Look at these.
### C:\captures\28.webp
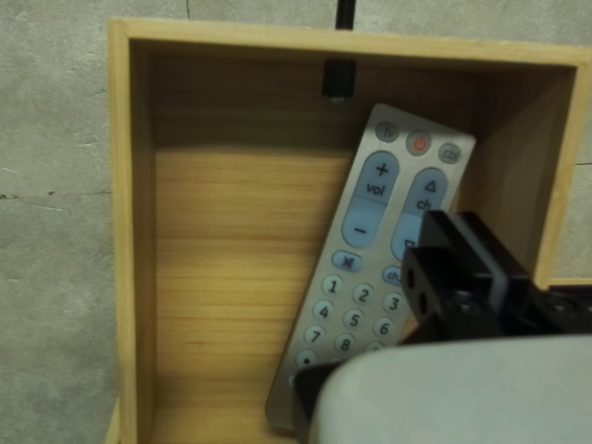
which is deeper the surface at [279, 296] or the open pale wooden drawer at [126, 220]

the surface at [279, 296]

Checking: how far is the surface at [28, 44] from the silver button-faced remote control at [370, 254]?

About 22.2 cm, straight-line.

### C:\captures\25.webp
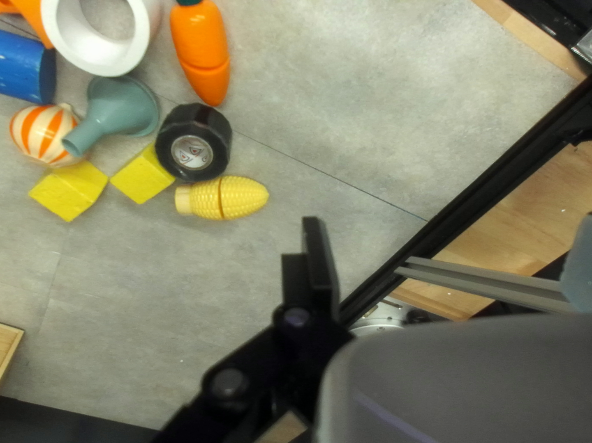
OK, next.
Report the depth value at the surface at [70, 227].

I'd say 43.0 cm.

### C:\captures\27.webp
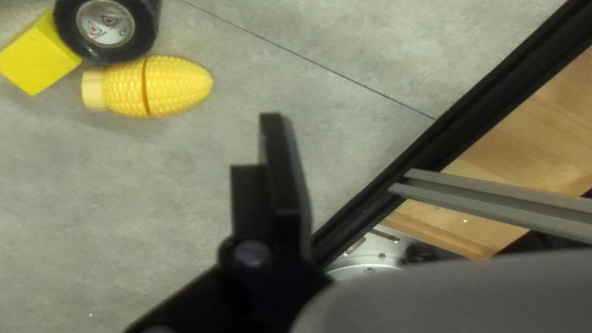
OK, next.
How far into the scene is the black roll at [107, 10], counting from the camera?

I'd say 31.9 cm.

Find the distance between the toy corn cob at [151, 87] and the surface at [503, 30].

~21.2 cm

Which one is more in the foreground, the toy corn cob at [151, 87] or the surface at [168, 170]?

The toy corn cob at [151, 87].

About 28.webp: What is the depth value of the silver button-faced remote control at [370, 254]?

It's 21.7 cm away.

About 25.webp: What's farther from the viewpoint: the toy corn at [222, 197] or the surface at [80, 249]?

The surface at [80, 249], I'd say.

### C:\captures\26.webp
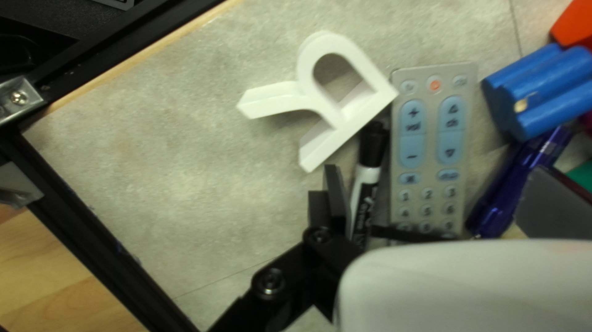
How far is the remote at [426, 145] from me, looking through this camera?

Depth: 19.9 cm.

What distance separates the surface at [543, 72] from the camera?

Depth: 17.3 cm.

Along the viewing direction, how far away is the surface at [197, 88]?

Maybe 20.6 cm.

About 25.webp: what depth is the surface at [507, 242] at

It's about 43.1 cm away.

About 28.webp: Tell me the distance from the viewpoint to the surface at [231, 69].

Roughly 20.5 cm from the viewpoint.

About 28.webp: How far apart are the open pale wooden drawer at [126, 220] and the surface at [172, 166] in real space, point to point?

Straight line: 6.2 cm.

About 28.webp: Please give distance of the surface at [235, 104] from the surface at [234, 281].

Around 8.3 cm.

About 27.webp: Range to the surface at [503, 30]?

Roughly 37.9 cm from the viewpoint.

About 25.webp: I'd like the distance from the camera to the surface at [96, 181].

Roughly 37.4 cm.

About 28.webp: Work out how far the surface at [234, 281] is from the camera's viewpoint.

I'd estimate 23.2 cm.

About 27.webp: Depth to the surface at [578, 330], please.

It's about 7.7 cm away.

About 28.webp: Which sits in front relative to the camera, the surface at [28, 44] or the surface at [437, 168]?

The surface at [437, 168] is the nearer one.

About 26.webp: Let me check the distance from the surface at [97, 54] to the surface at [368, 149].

I'd say 17.7 cm.

